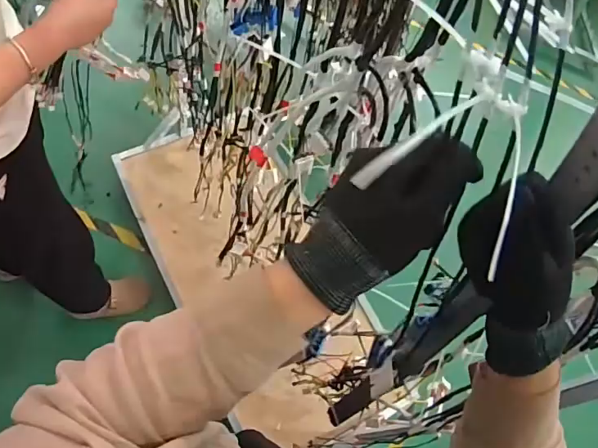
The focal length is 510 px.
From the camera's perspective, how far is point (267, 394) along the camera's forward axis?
51.09 inches

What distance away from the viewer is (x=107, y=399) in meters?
0.281

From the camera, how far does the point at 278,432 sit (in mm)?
1256

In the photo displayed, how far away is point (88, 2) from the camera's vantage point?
54.1cm

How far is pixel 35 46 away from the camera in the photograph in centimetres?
48.3

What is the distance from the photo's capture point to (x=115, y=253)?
151.3 centimetres

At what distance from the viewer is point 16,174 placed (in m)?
0.647
